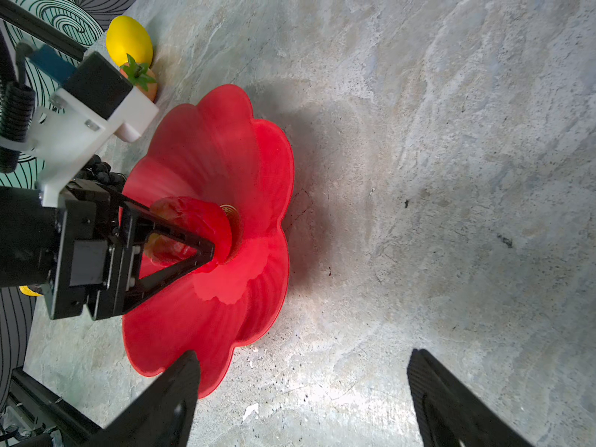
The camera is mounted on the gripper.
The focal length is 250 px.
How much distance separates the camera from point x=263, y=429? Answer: 21 cm
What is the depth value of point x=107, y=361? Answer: 35 cm
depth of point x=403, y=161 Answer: 19 cm
